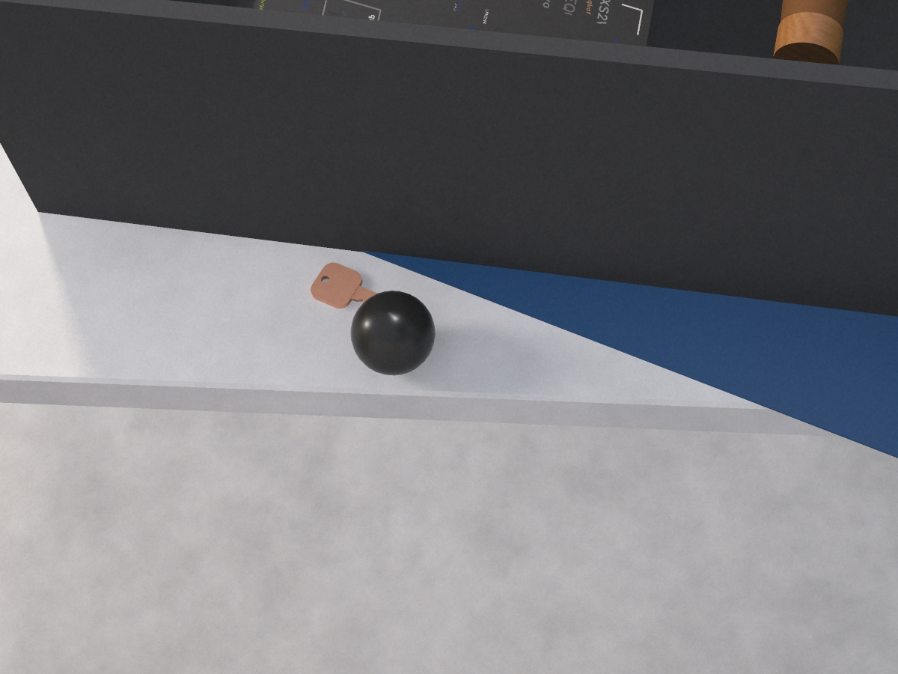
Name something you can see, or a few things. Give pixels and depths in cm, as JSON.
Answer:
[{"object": "key", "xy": [339, 286], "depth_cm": 88.6}]

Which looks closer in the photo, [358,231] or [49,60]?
[49,60]

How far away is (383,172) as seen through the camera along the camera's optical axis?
83.2cm

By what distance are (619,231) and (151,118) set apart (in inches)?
8.75

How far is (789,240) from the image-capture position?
31.85 inches

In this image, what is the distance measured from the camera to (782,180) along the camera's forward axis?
771 mm

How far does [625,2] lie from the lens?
34.32 inches

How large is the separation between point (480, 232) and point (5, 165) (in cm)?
26.8

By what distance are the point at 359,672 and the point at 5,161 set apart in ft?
2.201

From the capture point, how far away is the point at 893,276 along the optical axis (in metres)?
0.817

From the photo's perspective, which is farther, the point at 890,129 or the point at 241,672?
the point at 241,672

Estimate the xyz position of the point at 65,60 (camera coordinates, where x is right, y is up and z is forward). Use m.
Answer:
(-0.172, 0.124, 0.808)

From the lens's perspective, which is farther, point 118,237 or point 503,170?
point 118,237

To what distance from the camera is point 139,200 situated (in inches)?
35.47

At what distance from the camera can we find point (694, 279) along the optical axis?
0.855m

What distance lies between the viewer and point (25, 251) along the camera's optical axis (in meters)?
0.922

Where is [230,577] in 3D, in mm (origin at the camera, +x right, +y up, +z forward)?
(-187, -206, 1545)

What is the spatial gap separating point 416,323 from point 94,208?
19.5cm
